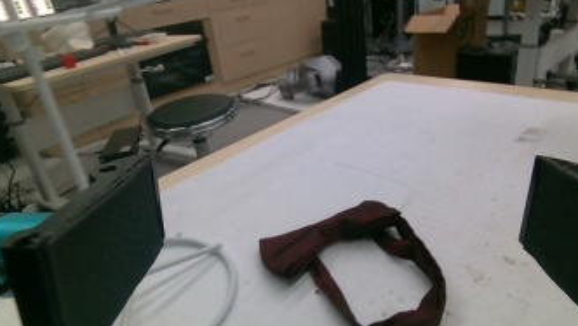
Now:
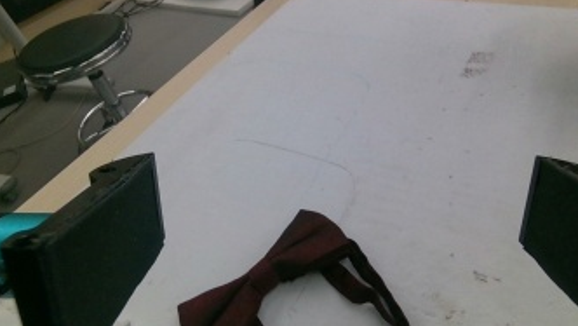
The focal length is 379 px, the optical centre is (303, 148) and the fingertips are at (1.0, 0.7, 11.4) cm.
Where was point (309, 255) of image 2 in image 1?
[366, 217]
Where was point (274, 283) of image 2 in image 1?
[336, 237]
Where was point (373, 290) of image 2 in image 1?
[413, 246]
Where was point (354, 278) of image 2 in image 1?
[399, 240]
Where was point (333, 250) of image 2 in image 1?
[385, 216]
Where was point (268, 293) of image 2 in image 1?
[330, 244]
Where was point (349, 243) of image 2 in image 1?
[398, 215]
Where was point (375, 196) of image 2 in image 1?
[426, 202]
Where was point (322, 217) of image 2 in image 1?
[381, 204]
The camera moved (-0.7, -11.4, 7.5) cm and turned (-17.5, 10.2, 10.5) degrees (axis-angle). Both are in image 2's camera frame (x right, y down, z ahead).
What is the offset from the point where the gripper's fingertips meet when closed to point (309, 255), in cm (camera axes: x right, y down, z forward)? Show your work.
In image 1: (366, 217)
Lens distortion: small
With the camera's turn undone = (366, 217) rotated by (17.5, -10.2, -10.5) degrees = (298, 94)
Disparity in y = 94 - 255 = -161 px
Pixels from centre = 94 - 148 = -54 px
Depth = (focal length × move down - pixels from centre × move ahead) / disparity = (379 × (-11.4) - (-54) × 7.5) / (-161) = (-4320.6 - (-405)) / (-161) = -3915.6 / (-161) = 24.3 cm
Right of the camera = (x - centre x) × depth / focal length = (309 - 303) × 24.3 / 379 = 0.4 cm
Down from the camera = (y - centre y) × depth / focal length = (255 - 148) × 24.3 / 379 = 6.9 cm
Offset = (right, down, depth) - fingertips = (0.4, 6.9, 24.3) - (1.0, 0.7, 11.4) = (-0.6, 6.2, 12.9) cm
Between the fingers? no
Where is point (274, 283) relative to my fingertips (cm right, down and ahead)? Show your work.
In image 1: (336, 237)
Lens distortion: small
With the camera's turn undone = (336, 237) rotated by (17.5, -10.2, -10.5) degrees = (273, 119)
Disparity in y = 119 - 283 = -164 px
Pixels from centre = 119 - 148 = -29 px
Depth = (focal length × move down - pixels from centre × move ahead) / disparity = (379 × (-11.4) - (-29) × 7.5) / (-164) = (-4320.6 - (-217.5)) / (-164) = -4103.1 / (-164) = 25.0 cm
Right of the camera = (x - centre x) × depth / focal length = (274 - 303) × 25.0 / 379 = -1.9 cm
Down from the camera = (y - centre y) × depth / focal length = (283 - 148) × 25.0 / 379 = 8.9 cm
Offset = (right, down, depth) - fingertips = (-1.9, 8.9, 25.0) - (1.0, 0.7, 11.4) = (-2.9, 8.2, 13.6) cm
Between the fingers? no
